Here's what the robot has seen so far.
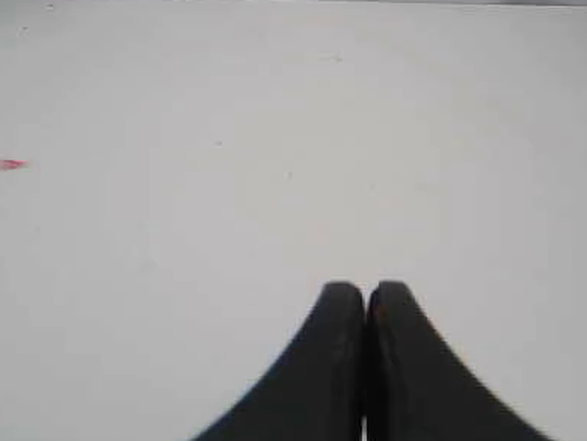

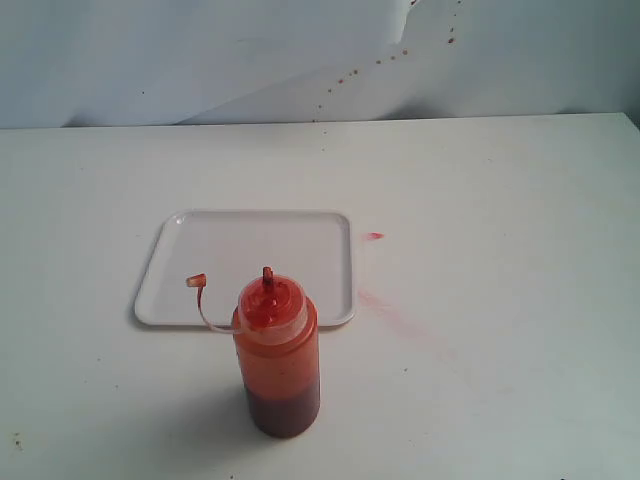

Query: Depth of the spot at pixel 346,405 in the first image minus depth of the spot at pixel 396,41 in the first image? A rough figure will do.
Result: -56 centimetres
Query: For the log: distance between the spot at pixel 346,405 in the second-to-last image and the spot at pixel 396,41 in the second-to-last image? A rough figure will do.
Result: 60 centimetres
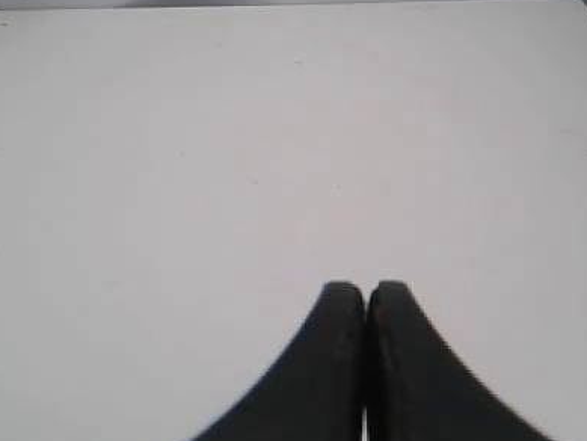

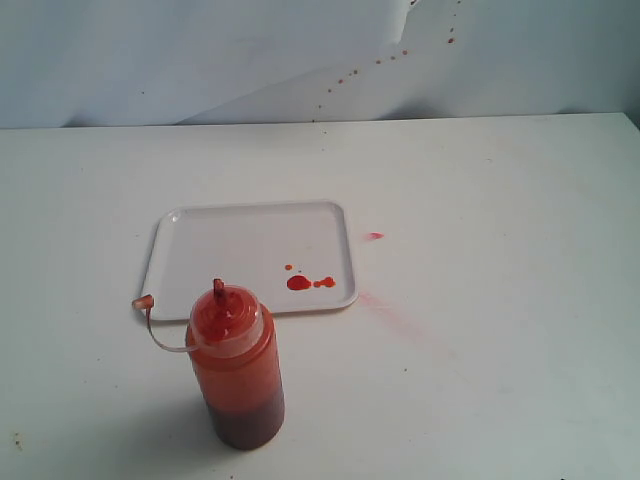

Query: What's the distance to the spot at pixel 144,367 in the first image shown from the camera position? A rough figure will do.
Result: 35 centimetres
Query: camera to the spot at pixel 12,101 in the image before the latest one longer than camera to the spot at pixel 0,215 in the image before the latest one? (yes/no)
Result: yes
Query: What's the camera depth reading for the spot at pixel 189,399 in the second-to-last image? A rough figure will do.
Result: 35 centimetres
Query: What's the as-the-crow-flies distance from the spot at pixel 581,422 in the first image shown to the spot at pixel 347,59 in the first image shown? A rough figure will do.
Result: 38 centimetres
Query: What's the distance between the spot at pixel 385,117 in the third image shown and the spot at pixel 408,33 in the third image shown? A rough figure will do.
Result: 16 centimetres
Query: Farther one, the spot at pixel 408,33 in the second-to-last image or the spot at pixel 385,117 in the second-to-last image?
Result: the spot at pixel 408,33 in the second-to-last image
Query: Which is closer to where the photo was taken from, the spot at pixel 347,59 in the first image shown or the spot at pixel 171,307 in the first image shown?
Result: the spot at pixel 171,307 in the first image shown
